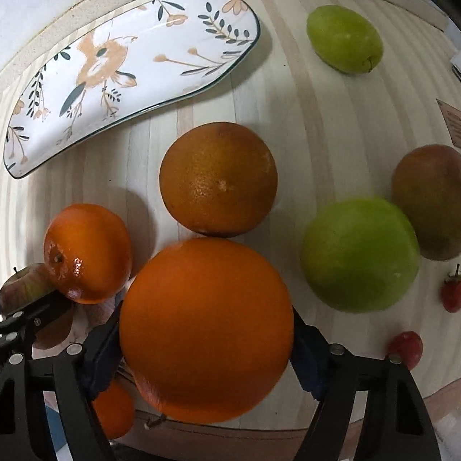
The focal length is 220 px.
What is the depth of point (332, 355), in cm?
6.8
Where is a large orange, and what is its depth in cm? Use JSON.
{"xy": [207, 321], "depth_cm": 7.4}
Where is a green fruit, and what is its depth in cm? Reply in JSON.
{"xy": [359, 253], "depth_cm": 7.8}
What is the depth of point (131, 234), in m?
0.147
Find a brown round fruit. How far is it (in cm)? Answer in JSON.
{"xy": [219, 176], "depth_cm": 8.3}
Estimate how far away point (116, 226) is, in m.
0.118
